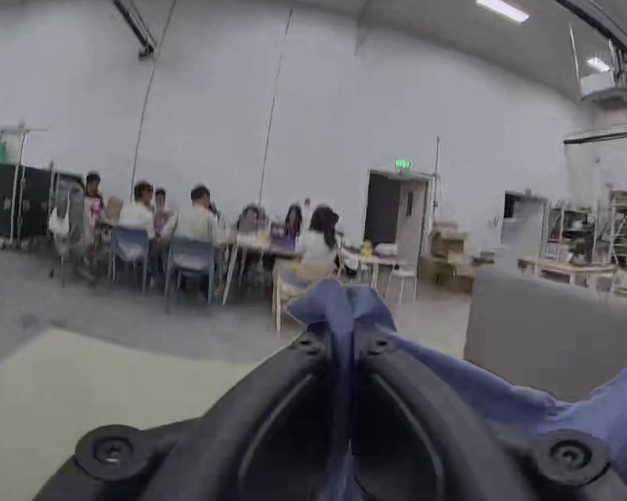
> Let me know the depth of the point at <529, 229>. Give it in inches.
302.3 inches.
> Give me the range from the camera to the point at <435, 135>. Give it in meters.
Around 6.351 meters.
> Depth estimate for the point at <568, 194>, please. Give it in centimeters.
That's 740.9 centimeters.
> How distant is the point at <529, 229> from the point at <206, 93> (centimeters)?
It's about 899.8 centimeters.
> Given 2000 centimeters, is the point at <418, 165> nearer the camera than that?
Yes.
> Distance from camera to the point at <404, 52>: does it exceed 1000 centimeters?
No.
